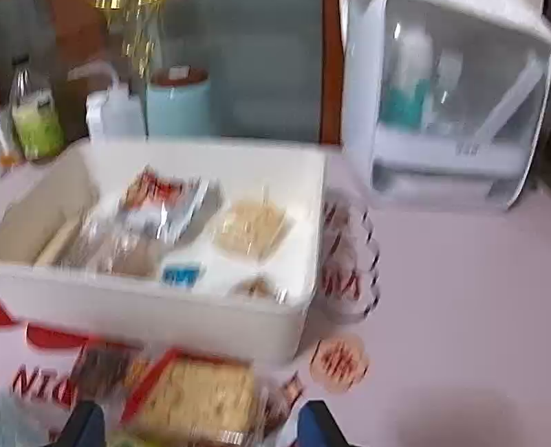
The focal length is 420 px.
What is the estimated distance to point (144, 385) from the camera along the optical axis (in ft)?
0.93

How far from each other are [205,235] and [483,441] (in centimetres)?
36.2

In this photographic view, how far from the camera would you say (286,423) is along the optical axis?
292 millimetres

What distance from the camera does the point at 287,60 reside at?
25.39 inches

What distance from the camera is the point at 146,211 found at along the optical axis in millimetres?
456

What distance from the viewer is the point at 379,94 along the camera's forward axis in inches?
17.69

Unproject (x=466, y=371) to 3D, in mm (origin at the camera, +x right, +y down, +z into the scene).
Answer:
(181, 125, 343)

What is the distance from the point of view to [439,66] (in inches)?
17.90

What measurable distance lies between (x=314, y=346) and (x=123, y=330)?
16.9 centimetres

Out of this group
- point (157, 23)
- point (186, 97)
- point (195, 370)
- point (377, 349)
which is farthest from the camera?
point (157, 23)

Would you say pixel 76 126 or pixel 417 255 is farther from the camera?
pixel 76 126

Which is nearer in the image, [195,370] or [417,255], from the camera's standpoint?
[195,370]

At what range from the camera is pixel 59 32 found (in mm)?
603

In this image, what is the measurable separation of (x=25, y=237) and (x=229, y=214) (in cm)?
22.9

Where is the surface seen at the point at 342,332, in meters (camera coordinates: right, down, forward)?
(0.064, 0.098, 0.375)

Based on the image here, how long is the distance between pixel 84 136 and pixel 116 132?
0.19 meters

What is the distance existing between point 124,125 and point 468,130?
0.47m

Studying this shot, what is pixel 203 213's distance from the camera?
50.5 centimetres

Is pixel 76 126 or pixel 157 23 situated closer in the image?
pixel 157 23

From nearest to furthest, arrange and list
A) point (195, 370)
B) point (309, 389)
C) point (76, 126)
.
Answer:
point (195, 370) < point (309, 389) < point (76, 126)

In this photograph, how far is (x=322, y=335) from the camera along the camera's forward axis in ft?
1.22

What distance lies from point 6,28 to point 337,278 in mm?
691

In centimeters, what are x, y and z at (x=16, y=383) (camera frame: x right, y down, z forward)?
(-23.1, 13.9, 30.4)
